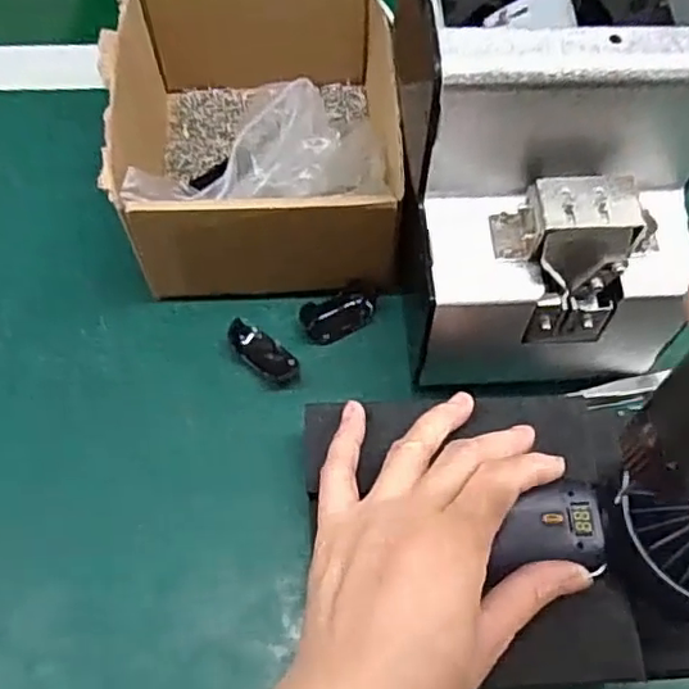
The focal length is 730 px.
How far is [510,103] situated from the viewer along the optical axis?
343mm

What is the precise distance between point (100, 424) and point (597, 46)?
0.29 m

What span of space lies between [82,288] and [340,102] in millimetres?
201

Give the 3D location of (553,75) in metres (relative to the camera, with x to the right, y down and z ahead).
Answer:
(0.081, -0.101, 0.304)

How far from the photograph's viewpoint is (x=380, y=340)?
1.348 ft

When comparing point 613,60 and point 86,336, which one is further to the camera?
point 86,336

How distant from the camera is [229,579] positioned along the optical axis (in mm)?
341

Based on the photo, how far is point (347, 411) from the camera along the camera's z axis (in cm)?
34.0

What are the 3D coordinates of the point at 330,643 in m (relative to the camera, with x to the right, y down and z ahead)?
(-0.005, 0.111, 0.256)

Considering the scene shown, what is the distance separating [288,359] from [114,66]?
0.18m

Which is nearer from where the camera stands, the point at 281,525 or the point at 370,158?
the point at 281,525

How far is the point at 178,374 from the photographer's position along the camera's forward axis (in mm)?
405

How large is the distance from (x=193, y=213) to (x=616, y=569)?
0.27 m

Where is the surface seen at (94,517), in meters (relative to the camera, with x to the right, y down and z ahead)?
(-0.125, 0.087, 0.357)

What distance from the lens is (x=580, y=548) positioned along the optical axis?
29.9 cm

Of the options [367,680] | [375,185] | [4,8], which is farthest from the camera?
[4,8]

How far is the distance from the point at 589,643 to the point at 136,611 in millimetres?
208

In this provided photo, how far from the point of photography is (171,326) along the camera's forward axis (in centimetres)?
42.0

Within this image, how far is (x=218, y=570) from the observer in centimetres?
34.3

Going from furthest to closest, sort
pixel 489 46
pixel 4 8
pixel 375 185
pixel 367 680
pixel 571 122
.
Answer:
pixel 4 8, pixel 375 185, pixel 571 122, pixel 489 46, pixel 367 680

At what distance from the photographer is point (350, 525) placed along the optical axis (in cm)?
28.7

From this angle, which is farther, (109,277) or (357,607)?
(109,277)

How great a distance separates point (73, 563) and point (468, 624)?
0.20 metres
